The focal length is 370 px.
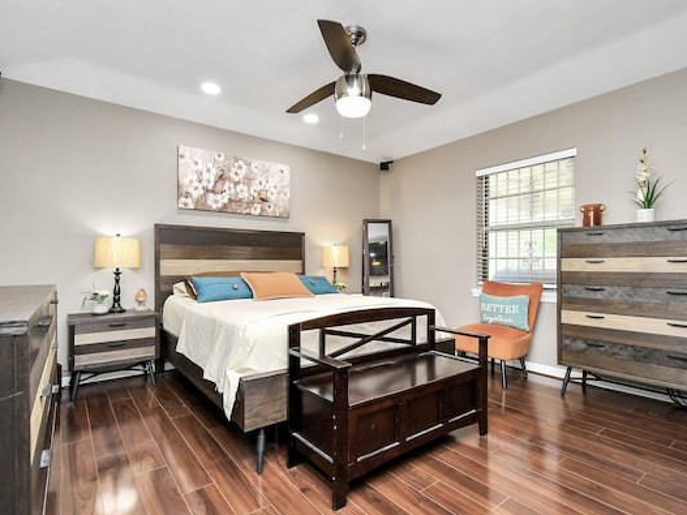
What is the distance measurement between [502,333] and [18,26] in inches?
183

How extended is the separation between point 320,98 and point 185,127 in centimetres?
205

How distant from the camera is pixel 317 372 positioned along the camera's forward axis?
235cm

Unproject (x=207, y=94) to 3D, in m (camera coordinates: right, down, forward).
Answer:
(-1.38, -1.66, 3.87)

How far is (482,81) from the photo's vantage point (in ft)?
11.8

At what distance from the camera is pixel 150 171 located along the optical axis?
13.1 feet

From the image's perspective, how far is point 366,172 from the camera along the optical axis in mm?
5760

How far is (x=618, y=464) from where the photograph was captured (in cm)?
214

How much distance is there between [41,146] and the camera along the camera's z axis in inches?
136

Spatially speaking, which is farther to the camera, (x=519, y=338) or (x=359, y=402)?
(x=519, y=338)

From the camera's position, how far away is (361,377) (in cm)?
227

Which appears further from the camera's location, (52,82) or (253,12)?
(52,82)

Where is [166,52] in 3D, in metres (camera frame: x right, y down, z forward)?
(-1.46, -1.69, 3.14)

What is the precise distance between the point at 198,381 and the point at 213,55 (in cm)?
264

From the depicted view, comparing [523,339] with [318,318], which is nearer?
[318,318]

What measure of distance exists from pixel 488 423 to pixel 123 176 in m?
4.01

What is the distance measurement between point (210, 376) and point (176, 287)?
177cm

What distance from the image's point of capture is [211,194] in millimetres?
4325

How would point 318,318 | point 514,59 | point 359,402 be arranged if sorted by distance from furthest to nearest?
point 514,59 > point 318,318 > point 359,402

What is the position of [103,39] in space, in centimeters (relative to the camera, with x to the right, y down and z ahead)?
(-186, -169, 296)

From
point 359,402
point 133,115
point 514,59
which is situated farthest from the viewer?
point 133,115

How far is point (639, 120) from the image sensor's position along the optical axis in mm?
3245

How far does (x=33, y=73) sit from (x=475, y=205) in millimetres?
4581
